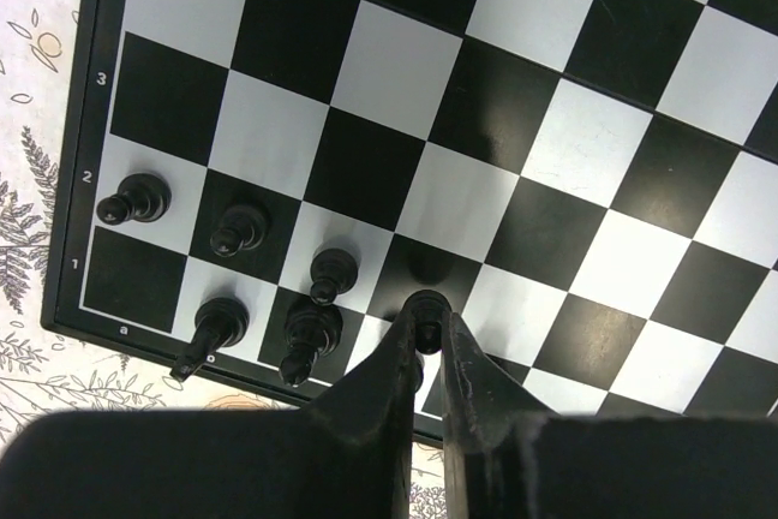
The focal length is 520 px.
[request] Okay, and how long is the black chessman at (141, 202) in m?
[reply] 0.022 metres
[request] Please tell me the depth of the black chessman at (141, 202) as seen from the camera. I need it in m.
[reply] 0.158 metres
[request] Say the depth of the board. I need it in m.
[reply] 0.163 metres
